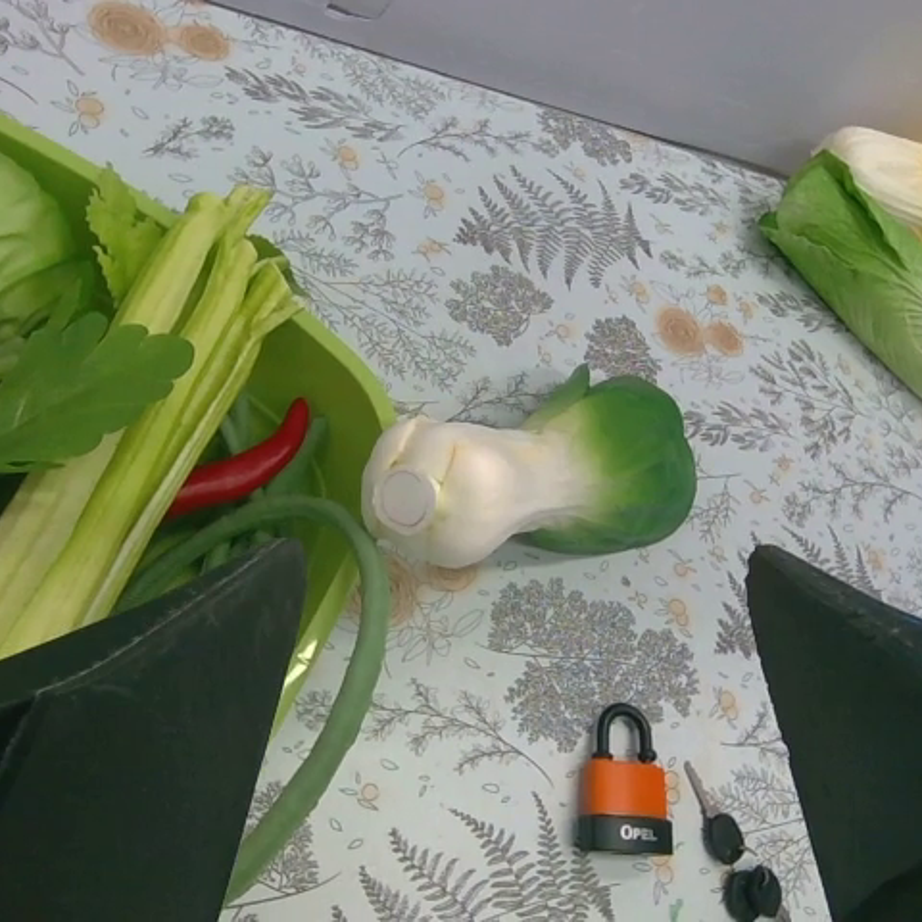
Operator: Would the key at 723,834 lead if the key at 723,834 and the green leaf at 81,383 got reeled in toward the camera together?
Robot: No
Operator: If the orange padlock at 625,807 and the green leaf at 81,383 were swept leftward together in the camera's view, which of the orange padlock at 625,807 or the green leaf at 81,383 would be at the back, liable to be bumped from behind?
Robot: The orange padlock
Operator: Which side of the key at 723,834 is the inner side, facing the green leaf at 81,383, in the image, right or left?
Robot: Left
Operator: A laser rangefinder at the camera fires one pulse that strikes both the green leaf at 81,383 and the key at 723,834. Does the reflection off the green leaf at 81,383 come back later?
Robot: No
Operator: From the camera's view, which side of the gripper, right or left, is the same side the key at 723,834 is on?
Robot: Right
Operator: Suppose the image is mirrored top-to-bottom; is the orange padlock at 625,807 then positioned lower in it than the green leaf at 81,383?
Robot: No
